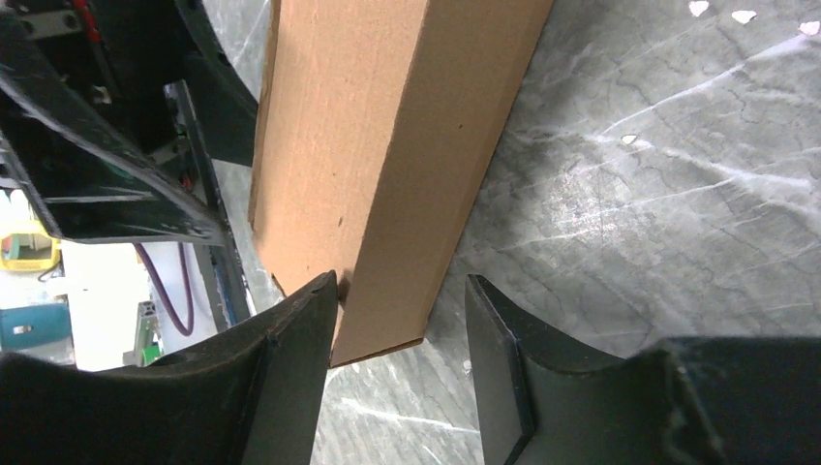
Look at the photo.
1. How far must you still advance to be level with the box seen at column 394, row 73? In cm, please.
3.1 cm
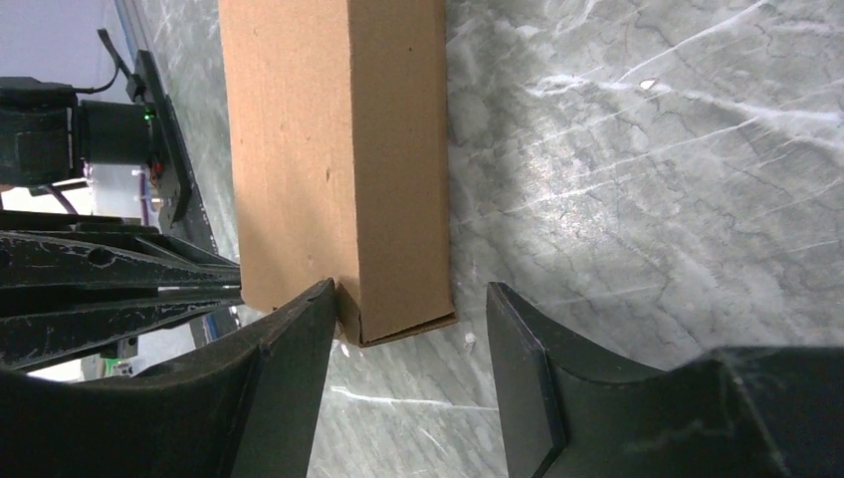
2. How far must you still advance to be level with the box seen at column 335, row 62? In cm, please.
5.1 cm
